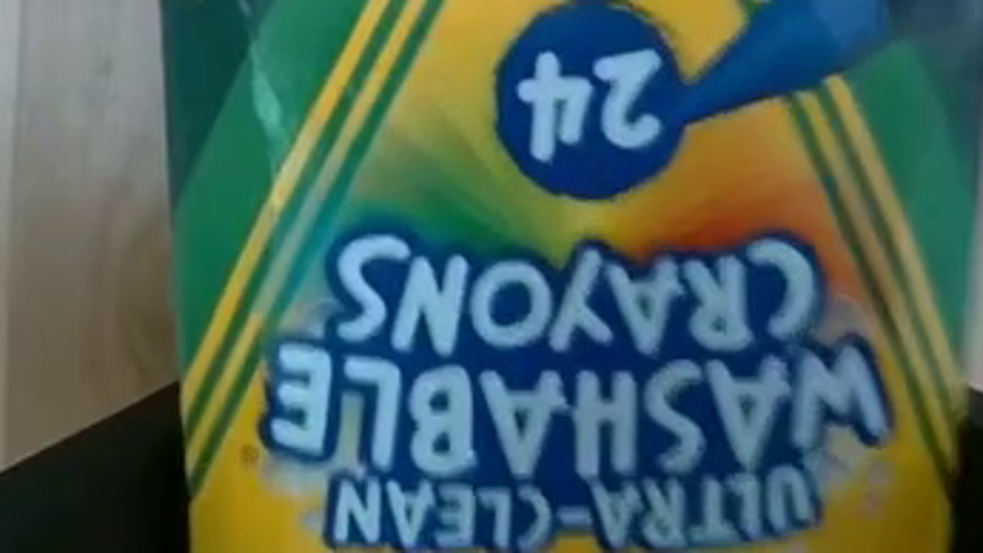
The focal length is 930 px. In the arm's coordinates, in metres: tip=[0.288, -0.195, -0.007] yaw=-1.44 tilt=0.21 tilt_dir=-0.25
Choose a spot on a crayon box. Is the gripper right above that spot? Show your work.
Crayon box: pixel (579, 337)
Spot straight below the gripper: (544, 404)
Gap right in the picture ~ -0.002 m
Gap up in the picture ~ 0.015 m
Picture right, in the arm's axes = (cos(yaw), sin(yaw)) = (cos(-1.44), sin(-1.44)) = (0.130, -0.991)
Picture up, in the arm's axes = (-sin(yaw), cos(yaw)) = (0.991, 0.130)
Move = gap right * picture right + gap up * picture up = -0.002 * (0.130, -0.991) + 0.015 * (0.991, 0.130) = (0.015, 0.004) m
Target = tip + move = (0.288, -0.195) + (0.015, 0.004) = (0.303, -0.191) m
Length of the move = sqrt(0.015**2 + 0.004**2) = 0.016 m
Lined up (within 0.02 m)? 0.016 < 0.02, so yes
